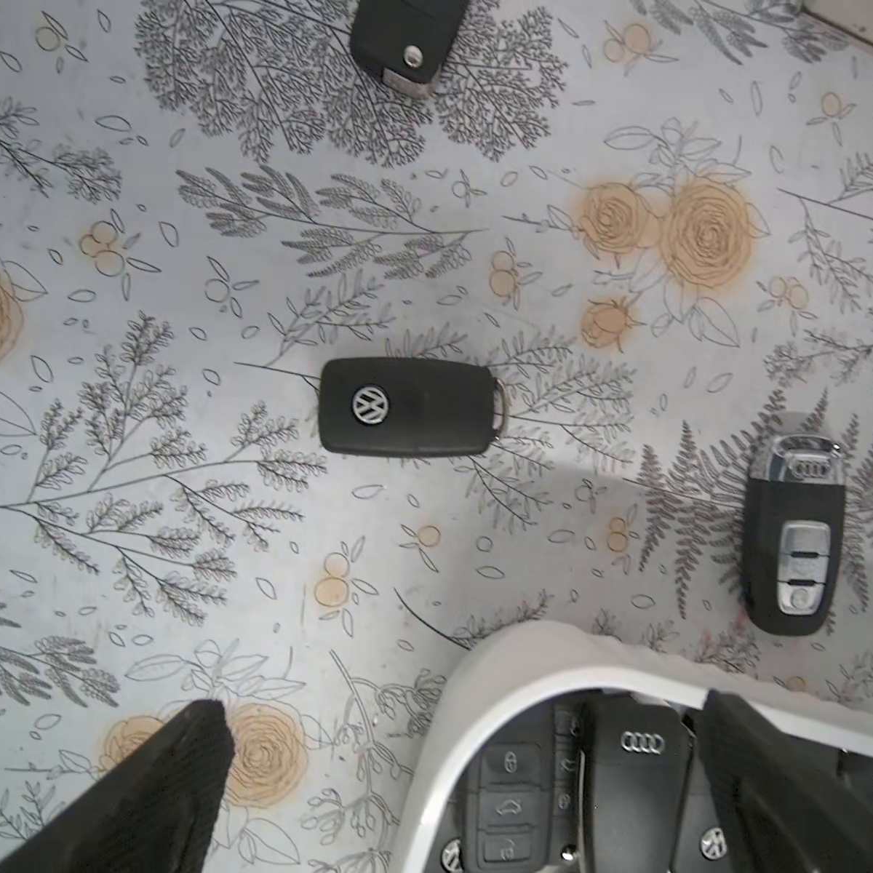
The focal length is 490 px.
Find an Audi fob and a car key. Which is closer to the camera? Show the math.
Audi fob: pixel (794, 501), depth ≈ 19.8 cm
Car key: pixel (401, 31), depth ≈ 16.8 cm
Compare the depths: 16.8 < 19.8
Closer to the camera: car key
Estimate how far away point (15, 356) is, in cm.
17.1
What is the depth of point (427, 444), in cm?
17.7
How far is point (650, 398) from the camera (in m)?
0.204
